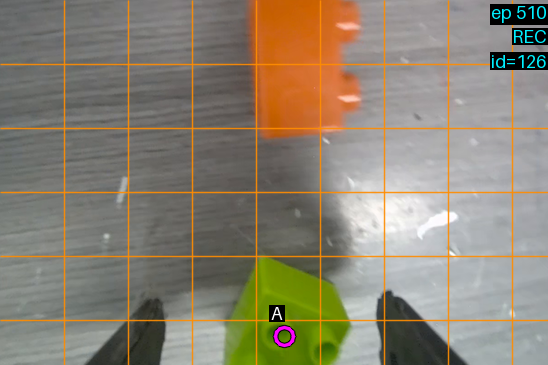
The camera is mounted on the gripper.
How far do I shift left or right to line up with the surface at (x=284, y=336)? Just about 0.004 m to the right.
